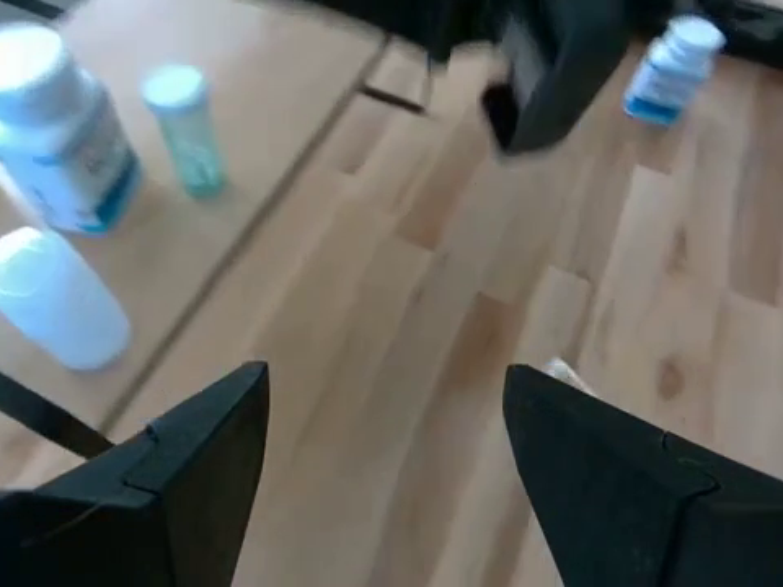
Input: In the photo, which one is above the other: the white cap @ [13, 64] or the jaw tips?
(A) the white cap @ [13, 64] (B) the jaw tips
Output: A
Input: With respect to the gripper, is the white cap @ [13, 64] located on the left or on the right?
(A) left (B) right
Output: A
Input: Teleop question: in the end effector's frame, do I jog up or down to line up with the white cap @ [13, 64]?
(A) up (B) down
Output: A
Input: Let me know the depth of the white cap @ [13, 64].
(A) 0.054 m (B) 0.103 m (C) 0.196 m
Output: C
